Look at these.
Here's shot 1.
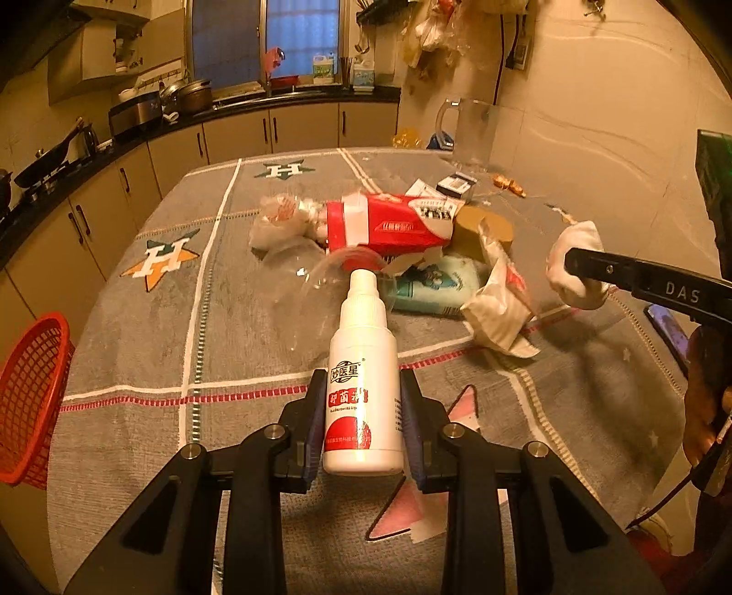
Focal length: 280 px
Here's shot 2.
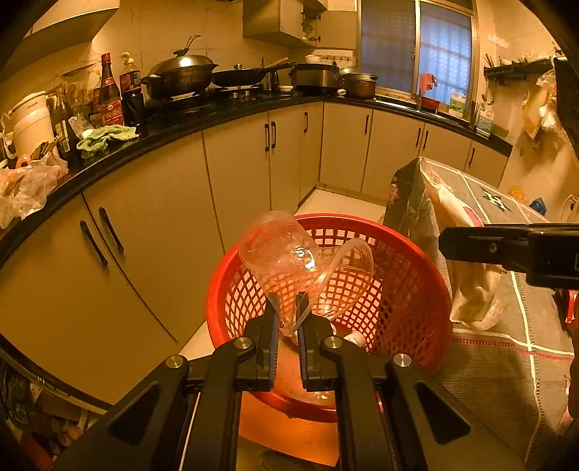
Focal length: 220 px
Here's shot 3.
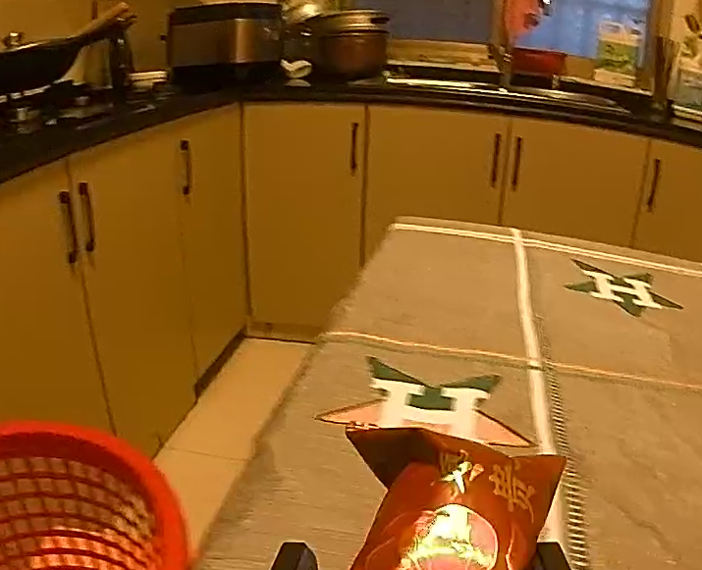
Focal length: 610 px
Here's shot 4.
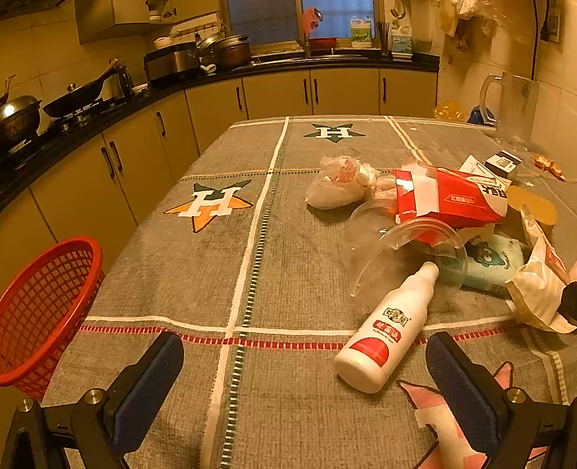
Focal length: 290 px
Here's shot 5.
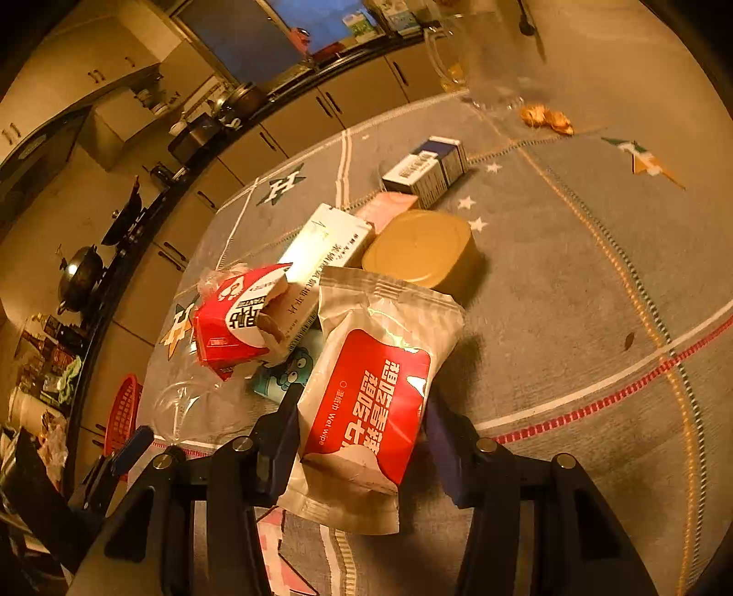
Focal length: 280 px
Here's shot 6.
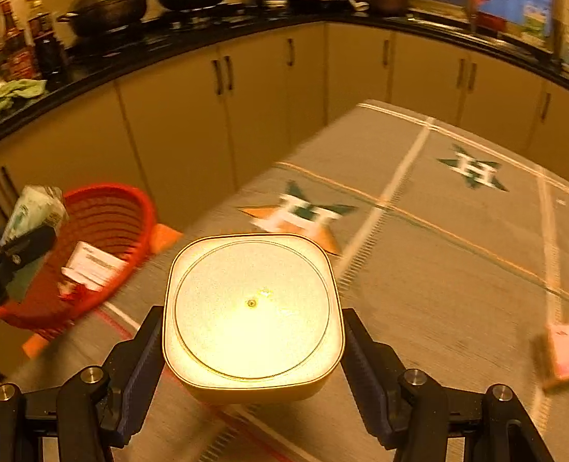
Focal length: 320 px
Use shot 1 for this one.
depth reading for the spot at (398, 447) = 9 centimetres
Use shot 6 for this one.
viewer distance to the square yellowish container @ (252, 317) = 10 centimetres
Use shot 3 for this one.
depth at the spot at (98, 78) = 162 centimetres
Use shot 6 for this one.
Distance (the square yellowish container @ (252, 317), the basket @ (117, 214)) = 32 centimetres
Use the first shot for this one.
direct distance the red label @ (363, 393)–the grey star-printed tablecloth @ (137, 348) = 19 centimetres
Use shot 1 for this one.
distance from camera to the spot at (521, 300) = 17 centimetres
